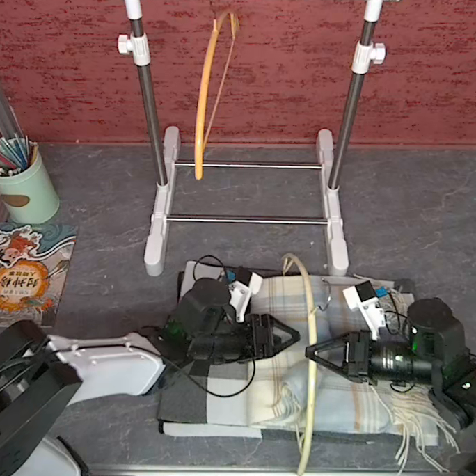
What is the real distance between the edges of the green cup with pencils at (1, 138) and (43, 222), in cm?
19.3
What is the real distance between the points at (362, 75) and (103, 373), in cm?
61.2
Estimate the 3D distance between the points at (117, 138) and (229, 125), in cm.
28.3
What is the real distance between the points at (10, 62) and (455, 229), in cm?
102.6
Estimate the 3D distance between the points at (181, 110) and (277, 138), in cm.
25.1
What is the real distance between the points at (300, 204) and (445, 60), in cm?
43.6
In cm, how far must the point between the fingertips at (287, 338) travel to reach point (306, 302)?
7.1
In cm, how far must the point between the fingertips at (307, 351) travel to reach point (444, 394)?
20.8
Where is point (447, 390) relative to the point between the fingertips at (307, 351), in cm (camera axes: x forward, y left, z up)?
-13.4, -16.2, -0.8
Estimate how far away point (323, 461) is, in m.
0.80
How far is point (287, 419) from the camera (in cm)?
78.9
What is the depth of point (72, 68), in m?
1.10
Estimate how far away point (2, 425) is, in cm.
44.3
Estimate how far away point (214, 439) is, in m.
0.82
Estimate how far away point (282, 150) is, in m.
1.24
